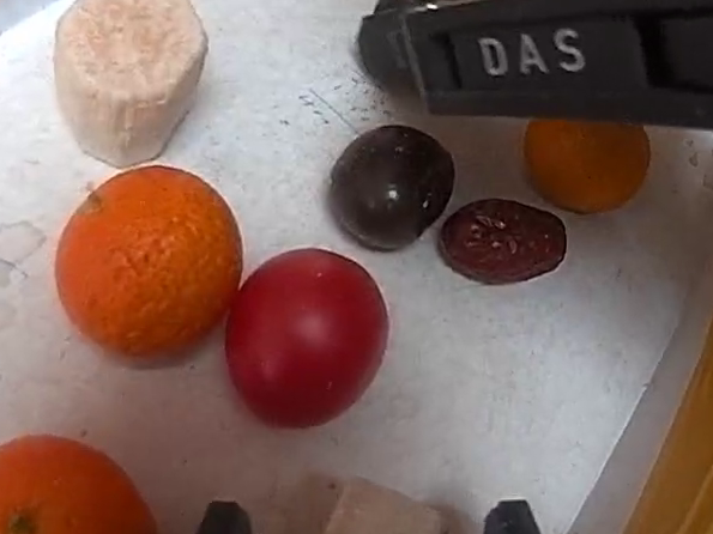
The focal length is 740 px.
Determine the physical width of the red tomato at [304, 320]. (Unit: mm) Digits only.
28
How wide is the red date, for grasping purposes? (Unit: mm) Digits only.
19
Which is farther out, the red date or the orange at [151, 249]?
red date
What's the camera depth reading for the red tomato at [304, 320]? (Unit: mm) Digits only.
123
